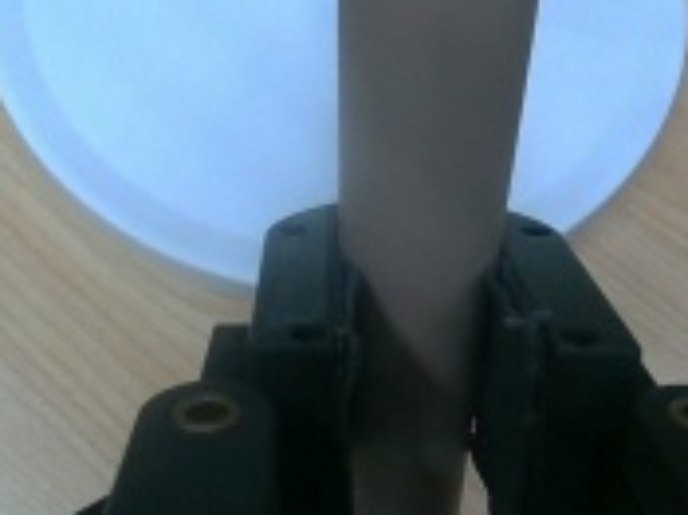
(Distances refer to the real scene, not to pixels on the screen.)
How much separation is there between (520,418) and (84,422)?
0.514ft

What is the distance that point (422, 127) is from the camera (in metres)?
0.075

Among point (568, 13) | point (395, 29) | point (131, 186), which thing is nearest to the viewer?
point (395, 29)

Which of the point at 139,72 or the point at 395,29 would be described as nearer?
the point at 395,29

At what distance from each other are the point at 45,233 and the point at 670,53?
18.4cm

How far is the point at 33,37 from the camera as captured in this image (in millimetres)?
235

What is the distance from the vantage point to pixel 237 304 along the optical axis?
0.736ft

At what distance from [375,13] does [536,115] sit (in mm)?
176

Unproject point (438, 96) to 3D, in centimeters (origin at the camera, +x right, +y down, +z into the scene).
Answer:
(0.8, -1.4, 7.3)

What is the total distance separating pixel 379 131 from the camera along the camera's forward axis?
0.077 m

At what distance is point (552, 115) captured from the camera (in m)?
0.239

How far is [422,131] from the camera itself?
7.5cm

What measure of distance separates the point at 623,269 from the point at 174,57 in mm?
137

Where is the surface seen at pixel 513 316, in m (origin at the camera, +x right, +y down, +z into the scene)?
(0.016, 0.006, 0.083)

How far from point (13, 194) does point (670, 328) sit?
0.181 m

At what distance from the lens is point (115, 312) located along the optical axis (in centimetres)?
22.2

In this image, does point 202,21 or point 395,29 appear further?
point 202,21

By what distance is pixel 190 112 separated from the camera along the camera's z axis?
23.2cm

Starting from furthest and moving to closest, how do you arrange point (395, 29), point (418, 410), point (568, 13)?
1. point (568, 13)
2. point (418, 410)
3. point (395, 29)

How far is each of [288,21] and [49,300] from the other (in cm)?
10.2

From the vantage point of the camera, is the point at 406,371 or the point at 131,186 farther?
the point at 131,186

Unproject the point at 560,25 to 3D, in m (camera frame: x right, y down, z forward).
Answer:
(0.063, -0.068, 0.250)

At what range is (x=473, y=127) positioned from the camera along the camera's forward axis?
0.075 metres
